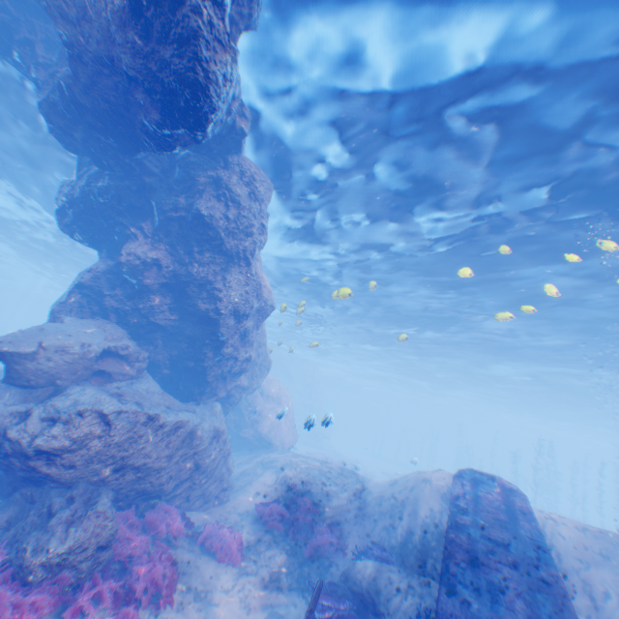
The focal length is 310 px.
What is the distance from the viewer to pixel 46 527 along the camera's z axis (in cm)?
630

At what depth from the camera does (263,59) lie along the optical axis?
8.31 m

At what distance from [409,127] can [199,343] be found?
1007cm

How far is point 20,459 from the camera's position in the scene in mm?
6992

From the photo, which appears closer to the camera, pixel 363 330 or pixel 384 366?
pixel 363 330

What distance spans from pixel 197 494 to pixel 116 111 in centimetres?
1202

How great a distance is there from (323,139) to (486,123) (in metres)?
4.74

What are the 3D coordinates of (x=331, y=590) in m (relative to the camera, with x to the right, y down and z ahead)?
(0.57, 7.38, 8.12)

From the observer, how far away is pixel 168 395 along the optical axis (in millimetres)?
11039

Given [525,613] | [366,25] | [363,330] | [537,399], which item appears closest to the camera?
[525,613]

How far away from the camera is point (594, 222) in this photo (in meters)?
10.7

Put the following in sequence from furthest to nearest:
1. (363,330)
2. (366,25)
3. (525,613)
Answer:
(363,330) → (366,25) → (525,613)

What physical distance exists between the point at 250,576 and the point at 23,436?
7.01 m

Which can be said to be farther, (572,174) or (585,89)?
(572,174)

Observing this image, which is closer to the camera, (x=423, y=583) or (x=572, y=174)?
(x=423, y=583)

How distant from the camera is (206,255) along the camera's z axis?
1112cm

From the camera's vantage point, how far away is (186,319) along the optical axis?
11.5 m

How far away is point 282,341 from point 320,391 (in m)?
13.3

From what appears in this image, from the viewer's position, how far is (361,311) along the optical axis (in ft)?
81.1

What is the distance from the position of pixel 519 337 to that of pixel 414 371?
20.7m

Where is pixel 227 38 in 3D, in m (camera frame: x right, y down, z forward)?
(-1.54, -5.12, 5.84)

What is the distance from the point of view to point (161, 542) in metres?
8.43

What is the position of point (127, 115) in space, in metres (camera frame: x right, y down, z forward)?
(-4.54, -4.82, 7.70)
